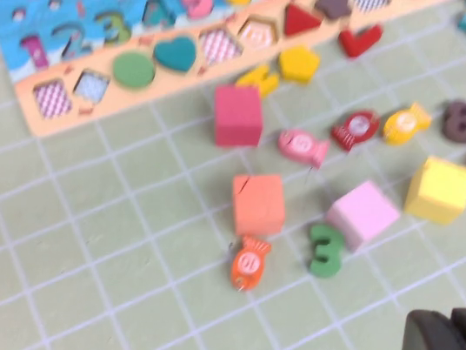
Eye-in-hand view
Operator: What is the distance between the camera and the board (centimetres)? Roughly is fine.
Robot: 47 cm
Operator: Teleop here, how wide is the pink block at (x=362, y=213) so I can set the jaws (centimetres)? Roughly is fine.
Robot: 4 cm
